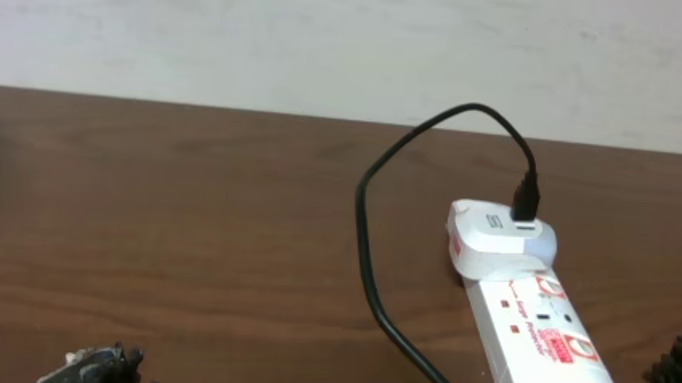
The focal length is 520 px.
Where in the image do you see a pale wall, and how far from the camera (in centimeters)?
(363, 13), 55.9 centimeters

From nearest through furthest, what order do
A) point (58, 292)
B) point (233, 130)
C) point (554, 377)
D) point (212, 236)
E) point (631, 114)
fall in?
point (554, 377) → point (58, 292) → point (212, 236) → point (233, 130) → point (631, 114)

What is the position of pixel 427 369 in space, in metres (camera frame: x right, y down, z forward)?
(0.050, 0.102, 0.292)

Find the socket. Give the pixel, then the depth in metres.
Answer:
(541, 340), 0.290 metres

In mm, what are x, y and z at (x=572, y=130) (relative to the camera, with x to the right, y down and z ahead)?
(284, -75, 617)

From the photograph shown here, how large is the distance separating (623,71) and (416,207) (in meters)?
0.33

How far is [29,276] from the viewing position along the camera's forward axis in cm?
34.7

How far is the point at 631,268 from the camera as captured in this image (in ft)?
1.32

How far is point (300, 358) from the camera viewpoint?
30.1 centimetres

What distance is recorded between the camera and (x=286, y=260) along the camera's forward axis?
1.242ft

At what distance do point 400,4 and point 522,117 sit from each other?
7.83 inches

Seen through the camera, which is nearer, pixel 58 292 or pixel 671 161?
pixel 58 292

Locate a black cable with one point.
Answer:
(376, 306)

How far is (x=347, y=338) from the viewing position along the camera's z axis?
0.32m

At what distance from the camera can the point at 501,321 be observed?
305 mm

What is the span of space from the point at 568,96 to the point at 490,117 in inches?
3.74

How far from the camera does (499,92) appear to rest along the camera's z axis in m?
0.60

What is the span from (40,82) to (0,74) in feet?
0.14

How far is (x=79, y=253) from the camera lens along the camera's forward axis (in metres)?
0.37

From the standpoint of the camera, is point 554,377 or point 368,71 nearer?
point 554,377
